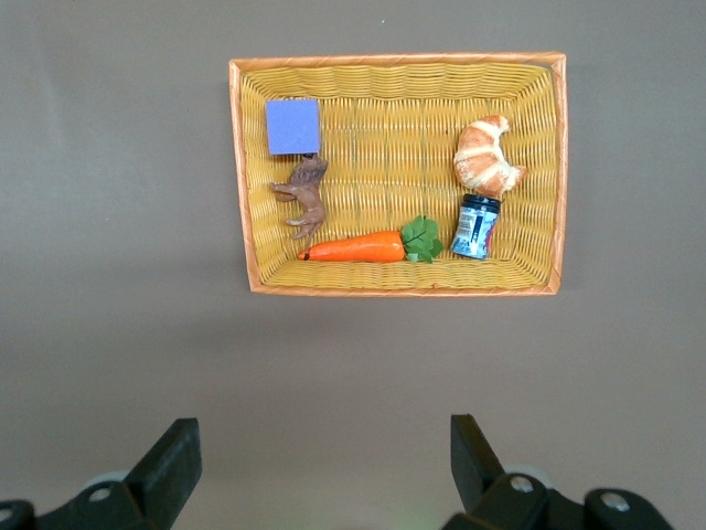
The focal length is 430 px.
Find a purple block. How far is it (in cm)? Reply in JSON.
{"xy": [292, 118], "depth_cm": 49.7}
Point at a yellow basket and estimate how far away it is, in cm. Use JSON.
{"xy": [395, 113], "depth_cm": 55.6}
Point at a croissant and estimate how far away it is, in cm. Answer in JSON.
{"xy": [481, 166], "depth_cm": 52.1}
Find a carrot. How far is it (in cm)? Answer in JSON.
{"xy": [415, 243], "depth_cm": 55.4}
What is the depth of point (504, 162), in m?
0.529
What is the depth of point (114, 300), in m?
0.622
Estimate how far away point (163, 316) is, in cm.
62.3
